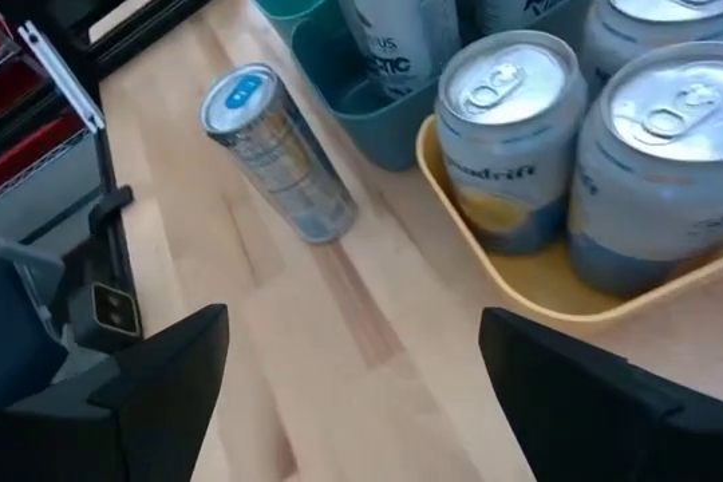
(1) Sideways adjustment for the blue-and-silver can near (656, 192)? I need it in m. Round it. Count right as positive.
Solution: +0.11
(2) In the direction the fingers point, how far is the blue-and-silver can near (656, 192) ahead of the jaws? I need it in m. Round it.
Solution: 0.05
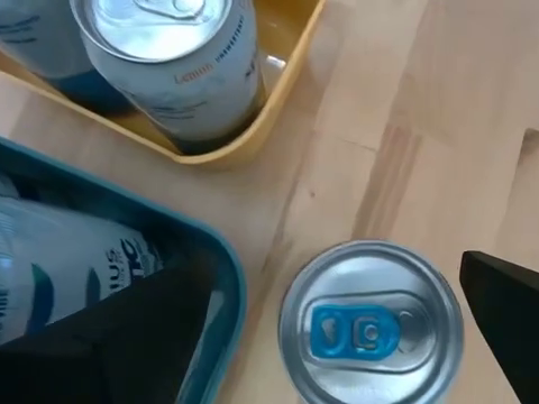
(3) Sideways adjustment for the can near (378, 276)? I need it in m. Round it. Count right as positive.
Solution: +0.01
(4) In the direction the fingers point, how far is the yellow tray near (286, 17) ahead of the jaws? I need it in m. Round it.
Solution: 0.19
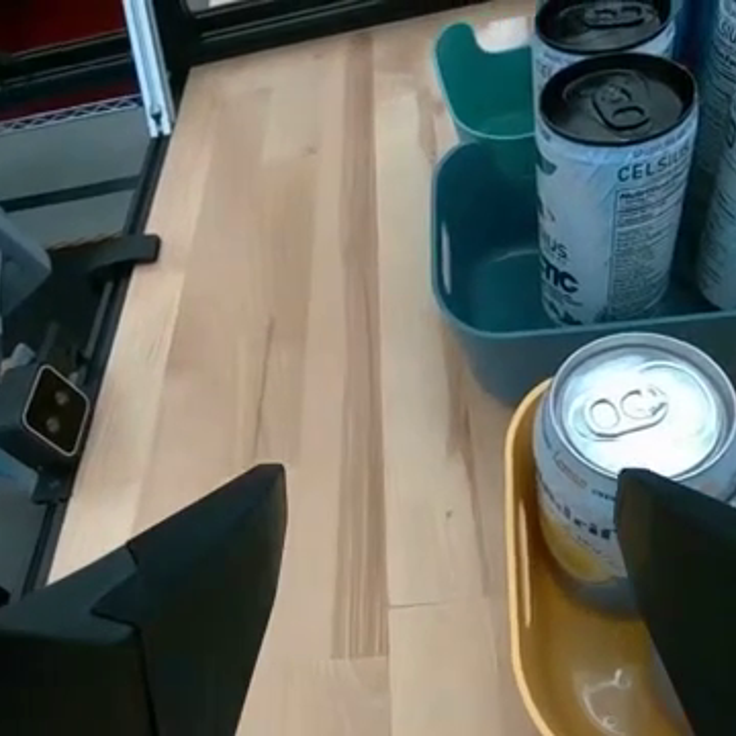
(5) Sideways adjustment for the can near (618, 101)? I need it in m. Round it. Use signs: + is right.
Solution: +0.07
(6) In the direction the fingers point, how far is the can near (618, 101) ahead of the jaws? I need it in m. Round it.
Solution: 0.16
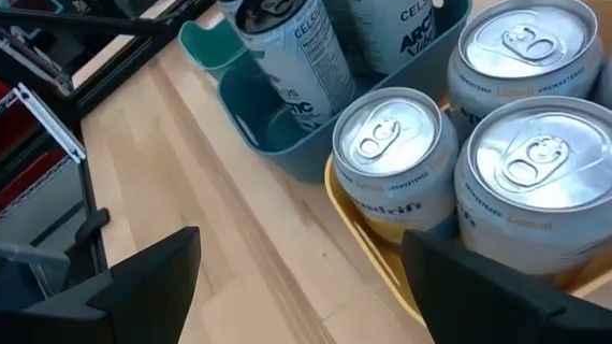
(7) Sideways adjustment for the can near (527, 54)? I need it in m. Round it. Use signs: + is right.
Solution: +0.11
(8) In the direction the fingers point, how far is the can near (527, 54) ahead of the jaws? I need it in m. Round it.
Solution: 0.08
